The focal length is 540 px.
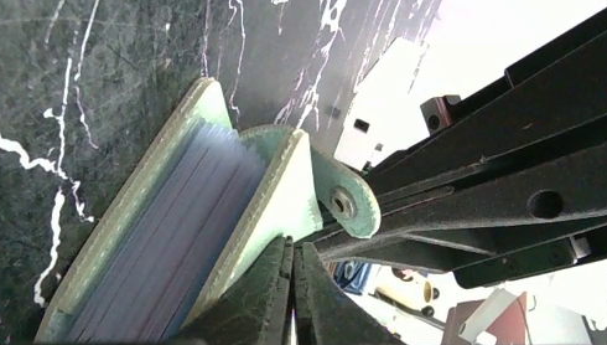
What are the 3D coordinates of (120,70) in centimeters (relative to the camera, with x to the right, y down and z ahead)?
(-3.0, -1.7, 8.9)

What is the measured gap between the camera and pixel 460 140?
6.37 inches

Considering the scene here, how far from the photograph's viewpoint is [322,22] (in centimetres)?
19.7

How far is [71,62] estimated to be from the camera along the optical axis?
0.250 feet

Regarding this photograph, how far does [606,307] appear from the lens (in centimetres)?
49.3

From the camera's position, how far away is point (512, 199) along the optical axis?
155mm

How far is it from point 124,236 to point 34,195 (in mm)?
28

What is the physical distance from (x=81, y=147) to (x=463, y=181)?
113 millimetres

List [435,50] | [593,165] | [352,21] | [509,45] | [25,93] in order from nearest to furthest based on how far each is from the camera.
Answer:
[25,93]
[593,165]
[352,21]
[509,45]
[435,50]

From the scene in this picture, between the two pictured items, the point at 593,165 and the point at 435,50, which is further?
the point at 435,50

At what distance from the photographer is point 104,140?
9.4 centimetres

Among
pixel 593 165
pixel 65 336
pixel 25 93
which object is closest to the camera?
pixel 25 93

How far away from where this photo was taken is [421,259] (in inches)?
7.84

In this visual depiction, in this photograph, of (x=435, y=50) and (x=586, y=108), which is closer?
(x=586, y=108)

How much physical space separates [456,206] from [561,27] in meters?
0.607

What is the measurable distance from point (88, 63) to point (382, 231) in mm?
105

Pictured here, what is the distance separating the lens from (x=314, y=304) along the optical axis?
0.308 ft

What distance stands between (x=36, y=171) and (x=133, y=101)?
2.3 cm

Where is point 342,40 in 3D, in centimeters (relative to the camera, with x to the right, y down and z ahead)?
(1.8, -5.9, 24.2)

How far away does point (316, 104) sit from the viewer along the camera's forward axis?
250mm

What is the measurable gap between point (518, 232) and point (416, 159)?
0.049 m

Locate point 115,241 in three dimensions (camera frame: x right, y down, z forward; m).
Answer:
(-0.038, 0.014, 0.107)

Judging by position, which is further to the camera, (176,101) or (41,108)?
(176,101)
